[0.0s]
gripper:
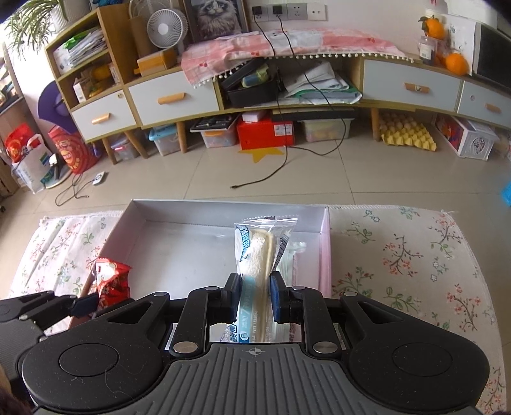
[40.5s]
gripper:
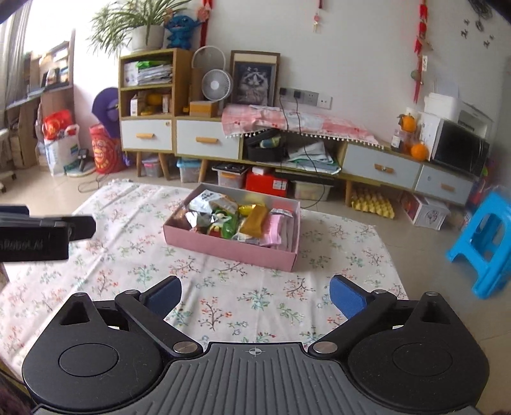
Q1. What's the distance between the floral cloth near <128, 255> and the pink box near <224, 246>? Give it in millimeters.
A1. 186

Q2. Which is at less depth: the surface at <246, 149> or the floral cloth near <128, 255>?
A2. floral cloth near <128, 255>

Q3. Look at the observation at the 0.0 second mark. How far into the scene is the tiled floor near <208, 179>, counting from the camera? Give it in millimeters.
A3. 895

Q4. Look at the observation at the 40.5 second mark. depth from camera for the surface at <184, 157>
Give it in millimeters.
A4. 1359

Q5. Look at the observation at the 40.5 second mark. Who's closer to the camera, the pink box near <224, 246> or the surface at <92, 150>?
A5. pink box near <224, 246>

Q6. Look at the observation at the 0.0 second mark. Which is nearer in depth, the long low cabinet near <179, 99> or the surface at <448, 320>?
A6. surface at <448, 320>

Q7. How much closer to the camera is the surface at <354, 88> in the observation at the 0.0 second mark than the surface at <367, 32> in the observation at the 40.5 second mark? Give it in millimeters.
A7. 244

